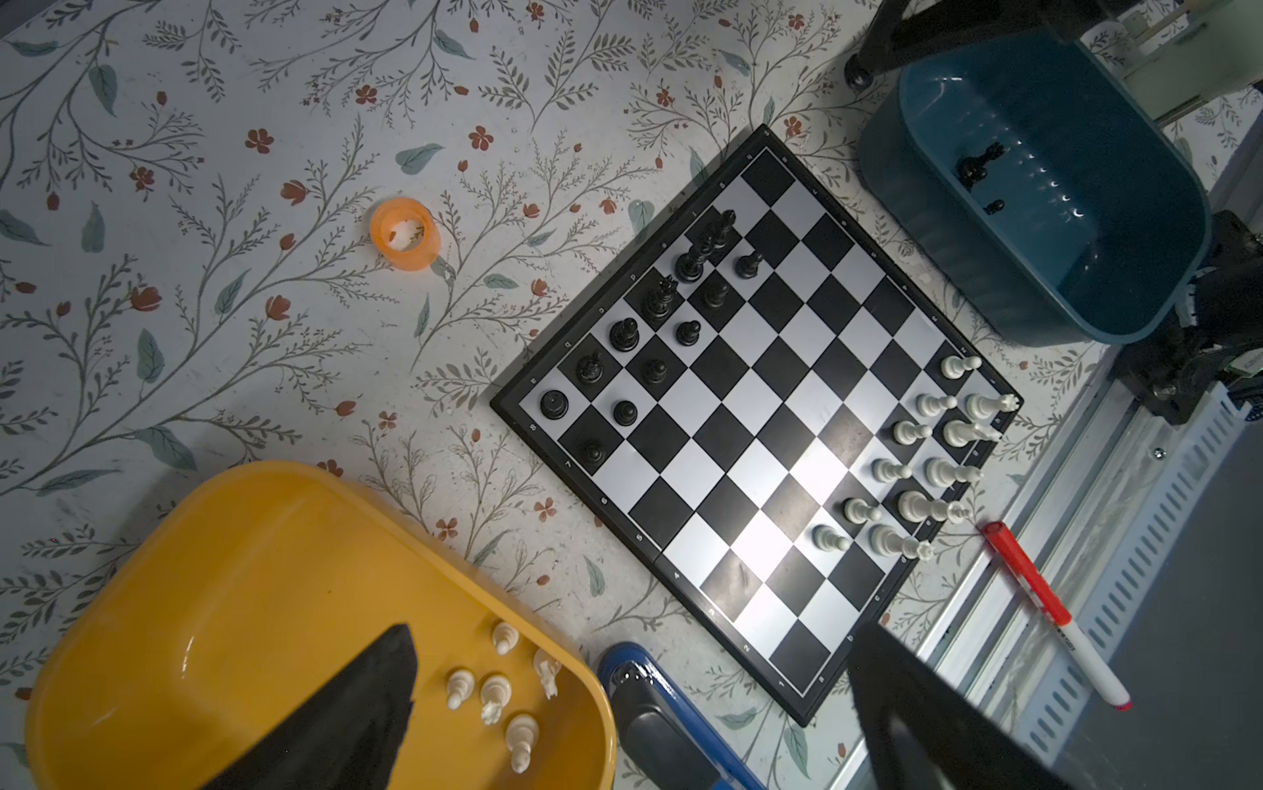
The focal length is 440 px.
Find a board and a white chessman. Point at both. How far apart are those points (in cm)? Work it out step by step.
Board: at (756, 437), depth: about 30.4 cm
White chessman: at (984, 407), depth: about 32.6 cm
Gap in the image plane: about 17.5 cm
Depth gap = 32.6 - 30.4 = 2.2 cm
Total distance = sqrt(gap in the image plane^2 + depth gap^2) = sqrt(17.5^2 + 2.2^2) = 17.6 cm
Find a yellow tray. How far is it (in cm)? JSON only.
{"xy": [283, 566], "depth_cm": 26.4}
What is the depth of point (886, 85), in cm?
37.6
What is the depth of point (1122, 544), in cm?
35.5
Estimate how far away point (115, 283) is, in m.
0.27
